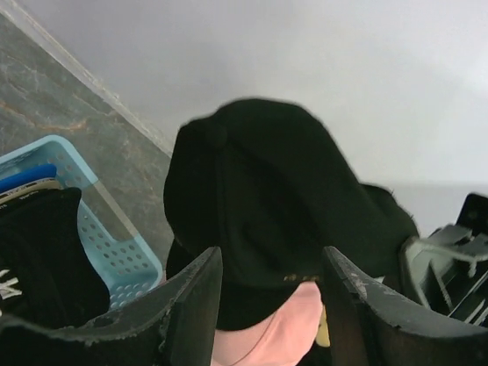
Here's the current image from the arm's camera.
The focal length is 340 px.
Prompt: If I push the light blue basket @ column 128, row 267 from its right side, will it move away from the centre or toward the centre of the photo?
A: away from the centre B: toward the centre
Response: A

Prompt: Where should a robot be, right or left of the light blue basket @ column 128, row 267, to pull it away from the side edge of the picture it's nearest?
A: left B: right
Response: B

